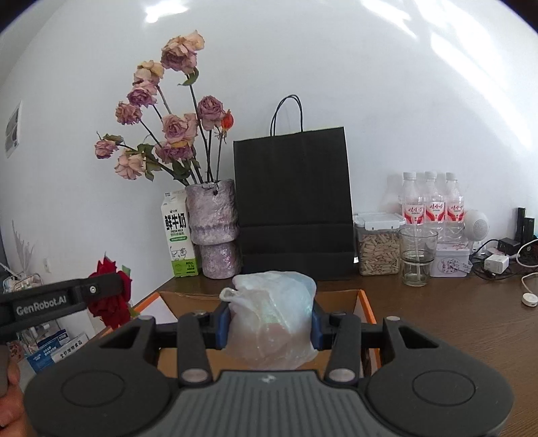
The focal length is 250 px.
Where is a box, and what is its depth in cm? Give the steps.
Pixel: (174, 207)
Edge pixels: (172, 191), (185, 276)
Apparent size = sqrt((185 - 172)**2 + (276 - 191)**2) = 86 px
Real size ~ 23.2 cm
Distance = focal length * real size / apparent size = 250 * 23.2 / 86 = 67.4 cm
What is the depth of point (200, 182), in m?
0.582
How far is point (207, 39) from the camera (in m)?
0.546
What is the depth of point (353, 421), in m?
0.039
